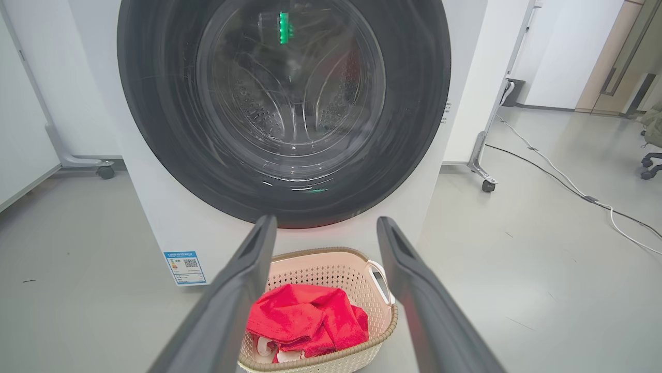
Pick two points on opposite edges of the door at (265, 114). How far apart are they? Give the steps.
Real size ~ 46.9 cm
Endpoints: (132, 114), (441, 114)
Apparent size = 441 - 132 = 309 px
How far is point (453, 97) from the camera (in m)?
0.44
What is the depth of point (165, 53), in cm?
33.9
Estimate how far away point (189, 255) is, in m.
0.55
